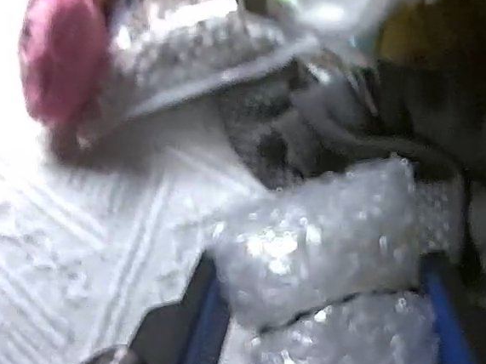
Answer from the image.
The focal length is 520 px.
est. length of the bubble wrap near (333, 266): 5 cm
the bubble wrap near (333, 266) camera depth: 10 cm
